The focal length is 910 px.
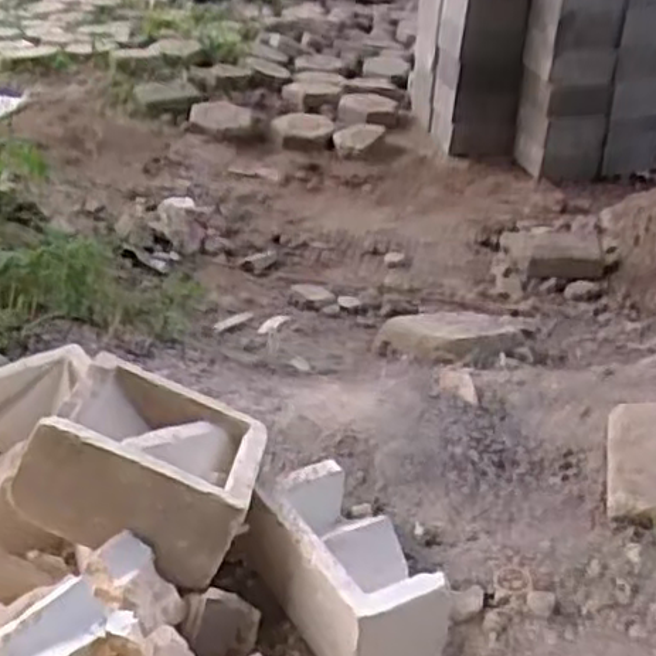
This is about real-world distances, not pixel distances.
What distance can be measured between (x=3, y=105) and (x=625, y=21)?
5.739ft

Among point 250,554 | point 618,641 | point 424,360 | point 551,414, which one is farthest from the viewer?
point 424,360

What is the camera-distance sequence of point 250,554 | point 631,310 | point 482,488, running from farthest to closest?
point 631,310
point 482,488
point 250,554

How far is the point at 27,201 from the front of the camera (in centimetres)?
188.3

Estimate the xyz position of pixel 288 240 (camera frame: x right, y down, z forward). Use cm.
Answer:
(-9.3, -20.5, 212.1)

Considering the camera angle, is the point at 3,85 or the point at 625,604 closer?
the point at 625,604

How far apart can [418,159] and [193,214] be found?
899 mm

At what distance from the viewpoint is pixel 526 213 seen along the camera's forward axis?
2441mm

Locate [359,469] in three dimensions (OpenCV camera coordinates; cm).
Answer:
(3.6, 16.3, 104.9)

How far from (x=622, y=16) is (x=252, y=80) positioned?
1116 mm

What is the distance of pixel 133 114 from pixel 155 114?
0.081 metres

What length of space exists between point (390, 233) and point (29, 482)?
1.581m

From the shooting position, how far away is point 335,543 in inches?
32.76

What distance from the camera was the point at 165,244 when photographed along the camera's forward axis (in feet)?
6.748

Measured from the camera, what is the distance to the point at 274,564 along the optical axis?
0.899 meters

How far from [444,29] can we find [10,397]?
6.977 feet

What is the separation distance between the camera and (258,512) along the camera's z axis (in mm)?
919

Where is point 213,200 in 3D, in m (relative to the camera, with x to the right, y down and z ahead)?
(-0.299, -0.333, 2.369)

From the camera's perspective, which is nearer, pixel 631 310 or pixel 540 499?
pixel 540 499

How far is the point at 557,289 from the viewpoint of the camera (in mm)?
1952

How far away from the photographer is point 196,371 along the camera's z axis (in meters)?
1.245

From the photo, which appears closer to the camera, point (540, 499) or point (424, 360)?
point (540, 499)

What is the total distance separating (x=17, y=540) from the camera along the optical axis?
91.7cm
